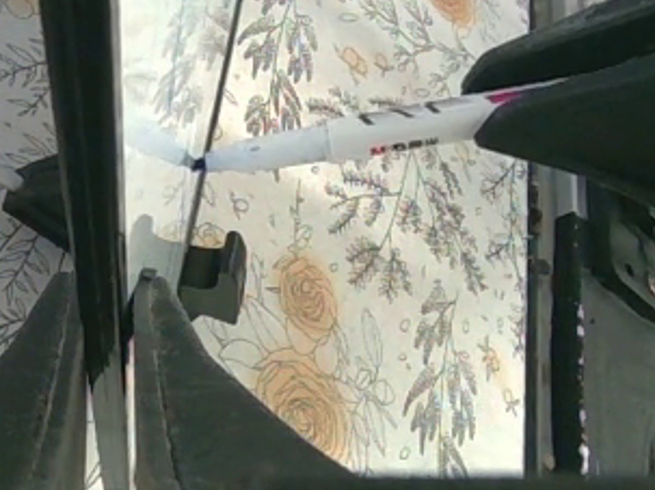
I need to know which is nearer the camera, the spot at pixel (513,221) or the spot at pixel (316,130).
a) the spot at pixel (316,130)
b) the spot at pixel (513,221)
a
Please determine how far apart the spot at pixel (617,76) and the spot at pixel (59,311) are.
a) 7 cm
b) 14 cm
b
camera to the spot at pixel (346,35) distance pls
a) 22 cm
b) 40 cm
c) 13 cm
b
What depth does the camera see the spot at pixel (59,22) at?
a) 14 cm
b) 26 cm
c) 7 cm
c
